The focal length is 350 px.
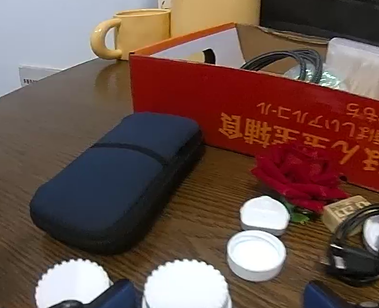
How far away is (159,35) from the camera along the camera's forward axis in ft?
1.79

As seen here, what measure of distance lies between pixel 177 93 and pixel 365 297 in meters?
0.20

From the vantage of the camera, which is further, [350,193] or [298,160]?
[350,193]

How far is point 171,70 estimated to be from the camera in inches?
10.83

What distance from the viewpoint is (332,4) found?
1.677 feet

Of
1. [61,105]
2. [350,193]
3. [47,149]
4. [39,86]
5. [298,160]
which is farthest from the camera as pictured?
[39,86]

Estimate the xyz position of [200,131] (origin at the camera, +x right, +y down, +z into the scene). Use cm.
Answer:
(0.8, -1.7, 26.9)

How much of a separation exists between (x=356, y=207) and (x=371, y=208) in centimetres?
1.8

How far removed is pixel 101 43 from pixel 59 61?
669mm

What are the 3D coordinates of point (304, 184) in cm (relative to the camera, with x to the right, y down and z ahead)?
(6.8, 1.8, 20.3)

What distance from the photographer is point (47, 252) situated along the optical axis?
188 mm

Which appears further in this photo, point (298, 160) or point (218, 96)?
point (218, 96)

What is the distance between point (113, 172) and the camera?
209mm

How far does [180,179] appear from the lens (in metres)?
0.25

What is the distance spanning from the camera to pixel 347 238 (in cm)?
18.0

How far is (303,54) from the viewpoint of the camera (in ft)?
1.03

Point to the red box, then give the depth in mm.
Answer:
(319, 128), 234 mm

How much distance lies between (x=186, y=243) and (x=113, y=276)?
0.150ft
